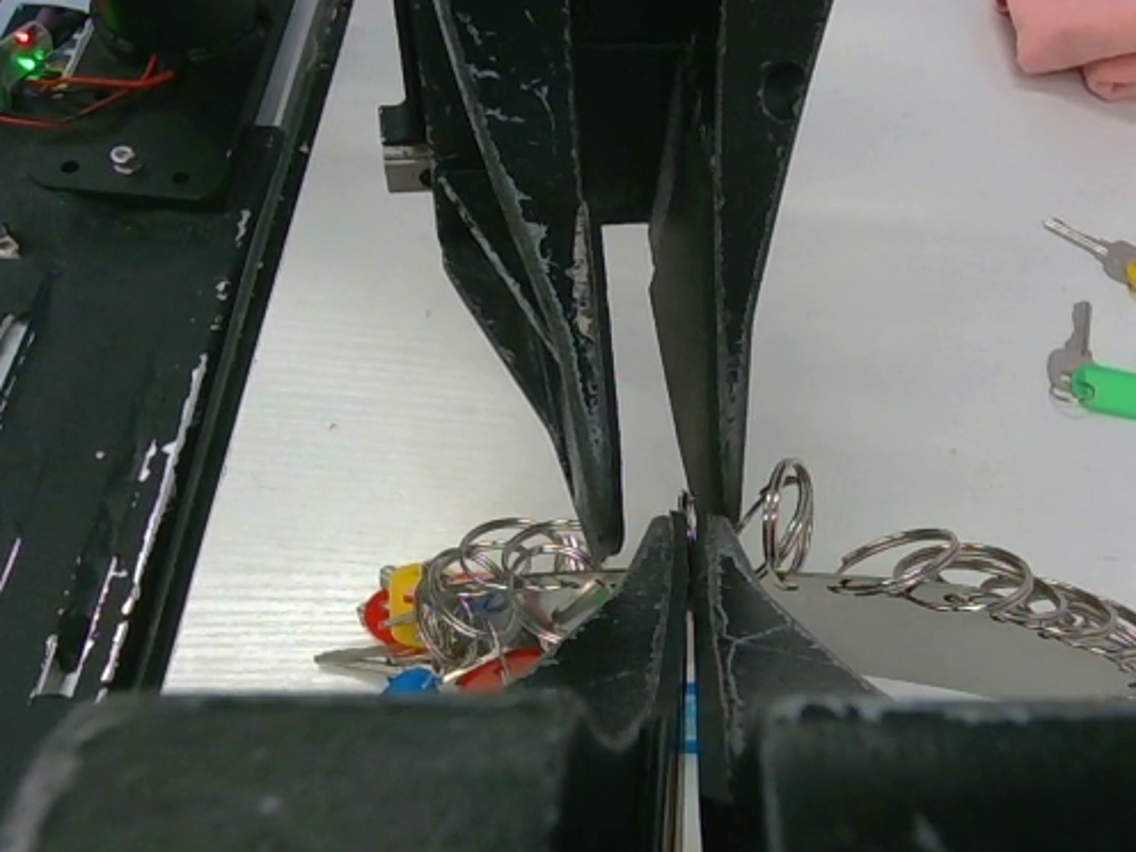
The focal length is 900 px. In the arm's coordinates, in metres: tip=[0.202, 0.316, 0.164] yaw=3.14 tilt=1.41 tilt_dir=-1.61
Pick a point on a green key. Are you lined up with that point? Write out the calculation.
Green key: at (1109, 392)
Going straight down, the gripper lands at: (608, 723)
Error right in the image ≈ 0.203 m
Error up in the image ≈ 0.138 m
Image right, in the arm's axes = (cos(yaw), sin(yaw)) = (cos(3.14), sin(3.14)) = (-1.000, 0.002)
Image up, in the arm's axes = (-sin(yaw), cos(yaw)) = (-0.002, -1.000)
Move = error right × image right + error up × image up = 0.203 × (-1.000, 0.002) + 0.138 × (-0.002, -1.000) = (-0.203, -0.138) m
Goal = tip + move = (0.202, 0.316) + (-0.203, -0.138) = (-0.001, 0.178) m
Distance to move = √((-0.203)² + (-0.138)²) = 0.245 m
Lined up (within 0.02 m)? 0.245 ≥ 0.02, so no
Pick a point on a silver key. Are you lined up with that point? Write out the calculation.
Silver key: at (1114, 255)
Going straight down, the gripper lands at: (608, 723)
Error right in the image ≈ 0.226 m
Error up in the image ≈ 0.217 m
Image right, in the arm's axes = (cos(yaw), sin(yaw)) = (cos(3.14), sin(3.14)) = (-1.000, 0.002)
Image up, in the arm's axes = (-sin(yaw), cos(yaw)) = (-0.002, -1.000)
Move = error right × image right + error up × image up = 0.226 × (-1.000, 0.002) + 0.217 × (-0.002, -1.000) = (-0.226, -0.217) m
Goal = tip + move = (0.202, 0.316) + (-0.226, -0.217) = (-0.024, 0.099) m
Distance to move = √((-0.226)² + (-0.217)²) = 0.313 m
Lined up (within 0.02 m)? 0.313 ≥ 0.02, so no
